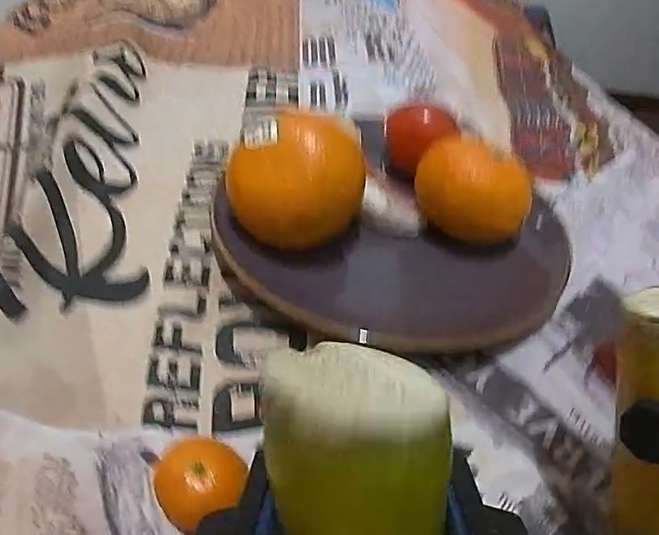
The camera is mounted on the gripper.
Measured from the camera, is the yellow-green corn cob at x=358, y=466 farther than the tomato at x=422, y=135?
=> no
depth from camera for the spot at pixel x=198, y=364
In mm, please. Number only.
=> 223
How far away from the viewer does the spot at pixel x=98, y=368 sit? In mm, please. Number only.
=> 217
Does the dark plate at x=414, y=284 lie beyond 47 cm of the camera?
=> no
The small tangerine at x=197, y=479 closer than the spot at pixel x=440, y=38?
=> yes
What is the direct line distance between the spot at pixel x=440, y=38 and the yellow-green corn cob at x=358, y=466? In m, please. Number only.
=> 0.493
